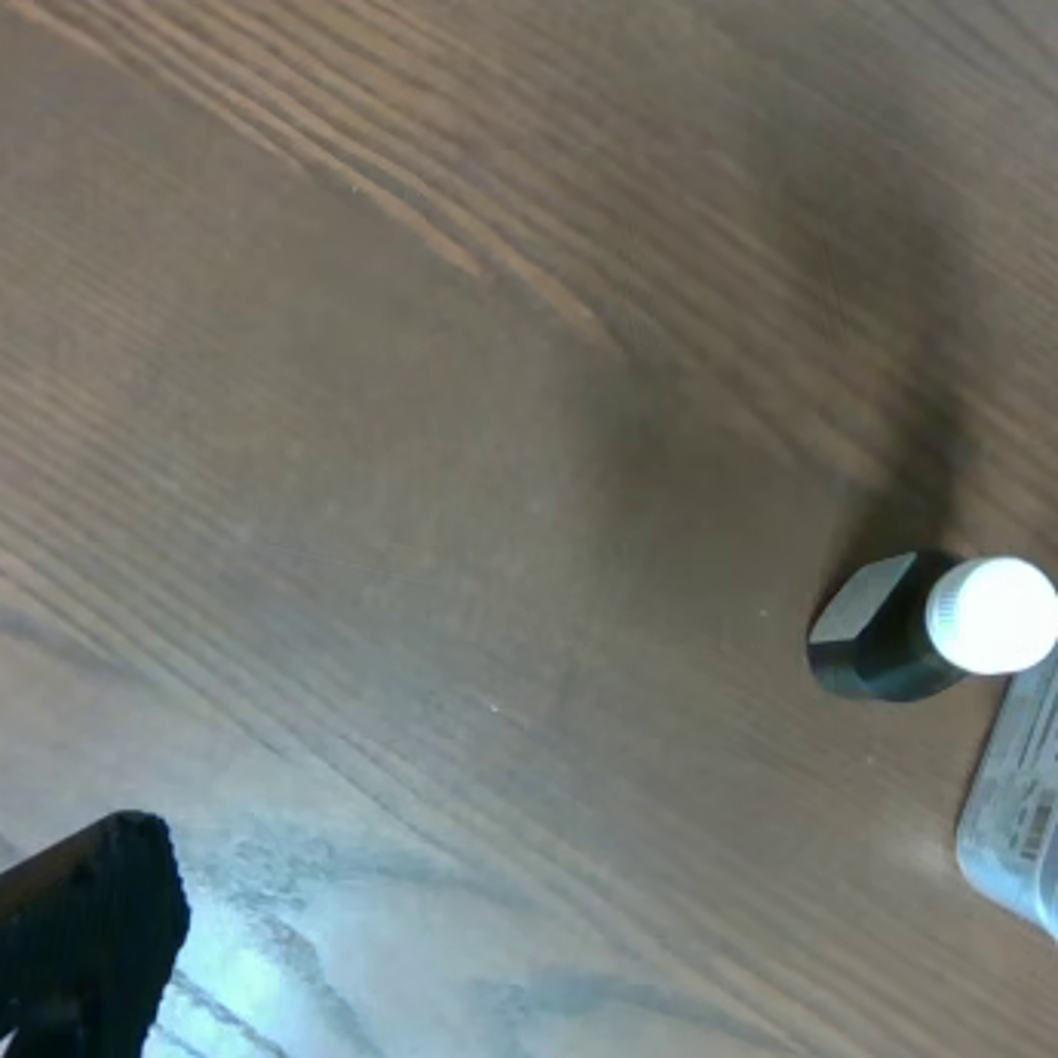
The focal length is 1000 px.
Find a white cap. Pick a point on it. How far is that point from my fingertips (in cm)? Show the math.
Where the fingertips would meet: at (621, 859), depth ≈ 9.5 cm
White cap: at (995, 614), depth ≈ 25.7 cm
Forward = object depth - fingertip depth = 25.7 - 9.5 = 16.2 cm
Right of the fingertips ≈ 9.5 cm
Down from the fingertips ≈ -0.6 cm
Total distance = √(forward² + right² + down²) = √(16.2² + 9.5² + (-0.6)²) = 18.8 cm
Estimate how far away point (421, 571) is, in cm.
35.1
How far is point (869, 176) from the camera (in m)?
0.400
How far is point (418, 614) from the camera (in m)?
0.349
